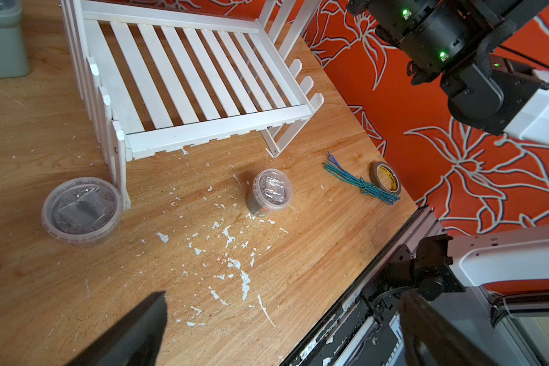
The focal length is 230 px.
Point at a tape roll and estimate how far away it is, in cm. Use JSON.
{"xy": [382, 173], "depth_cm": 66.0}
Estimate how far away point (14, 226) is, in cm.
27.0
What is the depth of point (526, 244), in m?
0.337
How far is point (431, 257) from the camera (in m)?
0.423
